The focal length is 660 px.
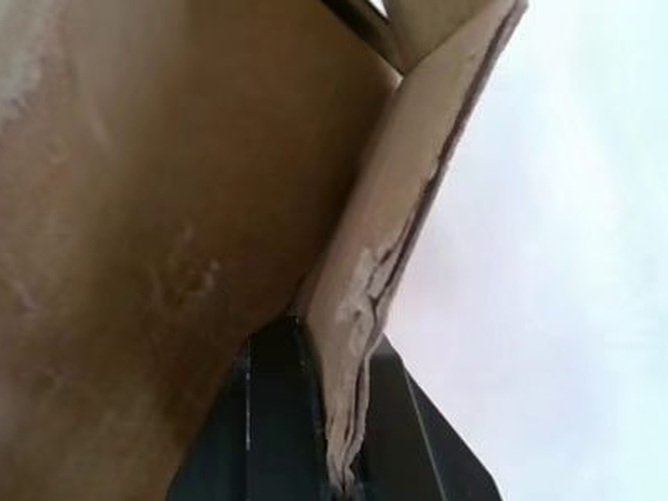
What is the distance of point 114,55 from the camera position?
0.08 metres

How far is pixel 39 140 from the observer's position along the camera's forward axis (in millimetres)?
79

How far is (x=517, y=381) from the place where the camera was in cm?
15.5

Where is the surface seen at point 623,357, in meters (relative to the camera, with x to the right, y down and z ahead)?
(0.066, 0.024, 0.153)

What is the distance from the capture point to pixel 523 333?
15.6 centimetres

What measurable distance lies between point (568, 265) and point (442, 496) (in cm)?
10.6

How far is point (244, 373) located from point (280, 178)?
1.52 inches

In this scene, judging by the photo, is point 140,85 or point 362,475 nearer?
point 362,475

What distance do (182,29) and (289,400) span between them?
5.5cm

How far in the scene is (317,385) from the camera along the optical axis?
0.07 meters

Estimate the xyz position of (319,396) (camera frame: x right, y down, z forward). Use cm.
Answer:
(-0.2, 1.6, 6.9)

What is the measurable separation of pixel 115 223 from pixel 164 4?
3.1 cm

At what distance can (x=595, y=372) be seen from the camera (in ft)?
0.50

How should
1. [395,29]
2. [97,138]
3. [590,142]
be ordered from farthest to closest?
[590,142] > [395,29] > [97,138]

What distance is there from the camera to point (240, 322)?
10.0 cm

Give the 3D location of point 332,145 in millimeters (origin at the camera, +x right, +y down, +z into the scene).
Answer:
(0, -17, 107)

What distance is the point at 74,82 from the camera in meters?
0.08

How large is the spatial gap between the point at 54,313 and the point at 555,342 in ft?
0.38

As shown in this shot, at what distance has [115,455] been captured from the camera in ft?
0.29

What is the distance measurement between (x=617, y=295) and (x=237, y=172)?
100 mm

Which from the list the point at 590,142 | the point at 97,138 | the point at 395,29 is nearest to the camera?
the point at 97,138

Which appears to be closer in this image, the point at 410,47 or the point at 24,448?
the point at 24,448
